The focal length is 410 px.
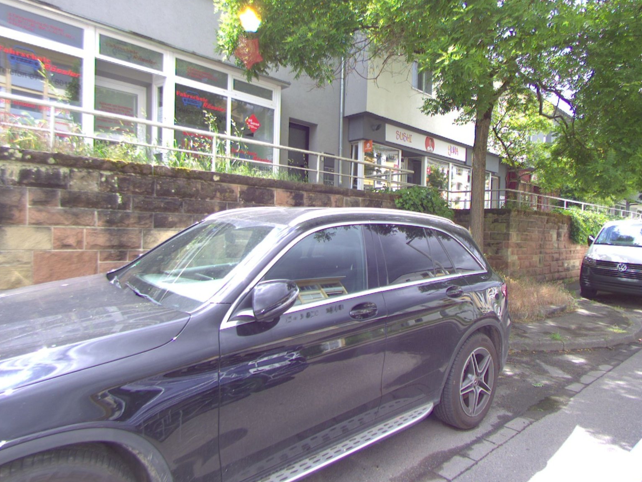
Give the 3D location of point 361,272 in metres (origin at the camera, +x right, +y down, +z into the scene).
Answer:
(0.39, 0.28, 3.98)

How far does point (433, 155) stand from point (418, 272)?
11822 mm

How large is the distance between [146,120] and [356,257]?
287cm

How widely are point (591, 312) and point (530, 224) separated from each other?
3.24 metres

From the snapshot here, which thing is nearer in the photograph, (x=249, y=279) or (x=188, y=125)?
(x=249, y=279)

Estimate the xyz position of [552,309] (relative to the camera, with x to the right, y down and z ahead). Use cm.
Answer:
(385, 109, 686)

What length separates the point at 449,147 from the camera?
48.2ft

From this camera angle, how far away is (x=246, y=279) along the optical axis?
367cm

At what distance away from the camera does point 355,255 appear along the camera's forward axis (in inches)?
106

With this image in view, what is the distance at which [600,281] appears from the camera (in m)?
9.43

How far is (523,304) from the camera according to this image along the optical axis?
6568mm

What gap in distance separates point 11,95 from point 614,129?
6829mm

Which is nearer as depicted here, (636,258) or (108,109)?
(108,109)

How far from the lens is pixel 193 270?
323 cm

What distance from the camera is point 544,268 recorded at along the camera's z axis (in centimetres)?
1062

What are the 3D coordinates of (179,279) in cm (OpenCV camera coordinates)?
(-106, 27, 310)

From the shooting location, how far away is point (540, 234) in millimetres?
10272

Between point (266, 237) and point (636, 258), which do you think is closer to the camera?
point (266, 237)

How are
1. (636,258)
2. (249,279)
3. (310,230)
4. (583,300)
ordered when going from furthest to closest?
(636,258)
(583,300)
(249,279)
(310,230)

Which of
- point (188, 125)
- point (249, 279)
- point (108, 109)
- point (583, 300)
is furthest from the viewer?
point (583, 300)

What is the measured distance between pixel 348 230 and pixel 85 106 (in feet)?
9.45

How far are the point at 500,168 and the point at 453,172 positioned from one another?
4.70m

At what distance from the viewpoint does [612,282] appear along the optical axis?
8983mm
